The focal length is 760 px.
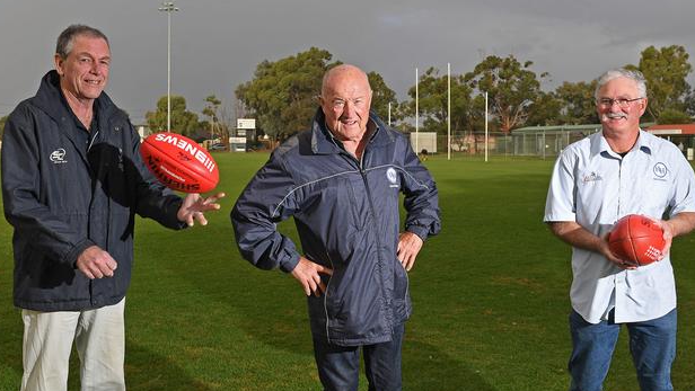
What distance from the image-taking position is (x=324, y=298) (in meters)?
3.55

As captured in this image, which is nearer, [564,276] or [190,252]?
[564,276]

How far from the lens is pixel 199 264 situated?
10.6 meters

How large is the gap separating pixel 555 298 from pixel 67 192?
19.7 ft

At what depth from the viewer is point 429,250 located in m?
11.7

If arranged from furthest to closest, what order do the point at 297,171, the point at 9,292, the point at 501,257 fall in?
the point at 501,257 > the point at 9,292 > the point at 297,171

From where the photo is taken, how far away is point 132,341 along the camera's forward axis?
21.6 ft

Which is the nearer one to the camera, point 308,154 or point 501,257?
point 308,154

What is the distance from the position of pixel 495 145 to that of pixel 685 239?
206 feet

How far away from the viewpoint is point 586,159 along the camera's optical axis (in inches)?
154

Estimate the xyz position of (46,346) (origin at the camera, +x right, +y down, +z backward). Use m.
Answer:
(-1.44, 0.72, -3.67)

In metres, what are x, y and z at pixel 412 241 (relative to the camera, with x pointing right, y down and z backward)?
(0.31, 0.22, -3.70)

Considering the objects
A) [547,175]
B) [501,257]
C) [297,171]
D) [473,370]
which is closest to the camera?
[297,171]

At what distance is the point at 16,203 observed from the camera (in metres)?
3.45

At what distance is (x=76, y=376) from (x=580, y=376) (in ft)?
12.0

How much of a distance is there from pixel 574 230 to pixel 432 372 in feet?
7.28

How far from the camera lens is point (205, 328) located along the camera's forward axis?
7064mm

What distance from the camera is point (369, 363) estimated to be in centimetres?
370

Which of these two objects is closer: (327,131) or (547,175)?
(327,131)

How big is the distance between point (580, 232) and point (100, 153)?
242 centimetres

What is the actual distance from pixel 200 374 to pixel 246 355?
574 millimetres

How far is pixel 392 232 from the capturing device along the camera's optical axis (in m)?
3.57

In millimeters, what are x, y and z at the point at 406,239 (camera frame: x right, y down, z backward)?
(287, 213, -3697)
